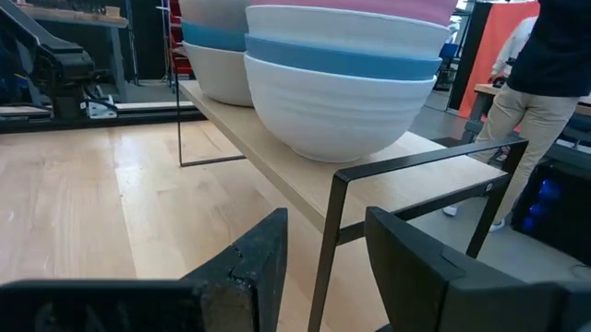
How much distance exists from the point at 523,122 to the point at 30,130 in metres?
2.156

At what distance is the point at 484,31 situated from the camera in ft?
14.565

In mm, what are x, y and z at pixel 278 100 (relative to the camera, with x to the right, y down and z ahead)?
(-13, -44, 198)

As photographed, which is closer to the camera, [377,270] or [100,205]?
[377,270]

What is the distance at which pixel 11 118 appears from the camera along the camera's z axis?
1.848 feet

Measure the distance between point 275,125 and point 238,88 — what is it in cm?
14.0

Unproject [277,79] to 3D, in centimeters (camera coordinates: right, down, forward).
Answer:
(-1.3, -5.6, 18.9)

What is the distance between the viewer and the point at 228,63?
1.032 feet

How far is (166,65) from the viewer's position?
14.526ft

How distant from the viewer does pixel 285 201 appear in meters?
0.456

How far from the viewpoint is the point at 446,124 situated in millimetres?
4241

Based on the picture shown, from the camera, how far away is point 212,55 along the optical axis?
12.38 inches

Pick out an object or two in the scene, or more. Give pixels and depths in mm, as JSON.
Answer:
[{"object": "person", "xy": [536, 84], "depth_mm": 1563}]

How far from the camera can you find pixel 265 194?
0.467m

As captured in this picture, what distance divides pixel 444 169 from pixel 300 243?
194 millimetres

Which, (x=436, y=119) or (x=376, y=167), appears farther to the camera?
(x=436, y=119)

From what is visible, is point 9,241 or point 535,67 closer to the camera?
point 9,241

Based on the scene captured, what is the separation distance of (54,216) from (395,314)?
0.430m
